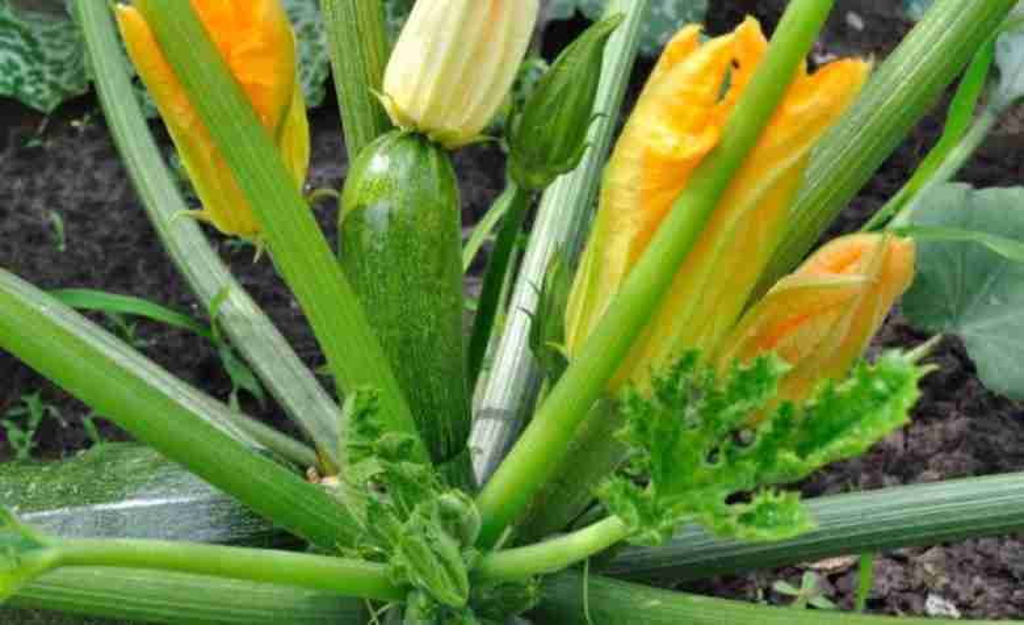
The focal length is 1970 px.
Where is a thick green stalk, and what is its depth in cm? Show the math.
Pixel: (231, 565)
Endpoints: (45, 549), (405, 591)
Size in the image = √((405 − 45)² + (591 − 549)²) = 362 px
Real size ≈ 11.5 cm
Depth = focal length × real size ÷ size in the image = 1970 × 11.5 ÷ 362 = 62.6 cm
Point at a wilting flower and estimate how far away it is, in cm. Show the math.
Pixel: (667, 171)
Endpoints: (615, 384), (767, 42)
Size in the image = √((767 − 615)² + (384 − 42)²) = 374 px
Real size ≈ 12.7 cm
Depth = focal length × real size ÷ size in the image = 1970 × 12.7 ÷ 374 = 66.9 cm
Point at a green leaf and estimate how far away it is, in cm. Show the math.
Pixel: (743, 454)
Endpoints: (599, 494), (917, 389)
Size in the image = √((917 − 599)² + (494 − 389)²) = 335 px
Real size ≈ 10.2 cm
Depth = focal length × real size ÷ size in the image = 1970 × 10.2 ÷ 335 = 60.0 cm
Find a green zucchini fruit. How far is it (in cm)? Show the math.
Pixel: (412, 277)
Endpoints: (386, 135), (447, 461)
Size in the image = √((447 − 386)² + (461 − 135)²) = 332 px
Real size ≈ 12.5 cm
Depth = focal length × real size ÷ size in the image = 1970 × 12.5 ÷ 332 = 74.2 cm
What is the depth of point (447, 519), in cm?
66.5
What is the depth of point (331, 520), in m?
0.708
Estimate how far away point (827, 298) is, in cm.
69.7
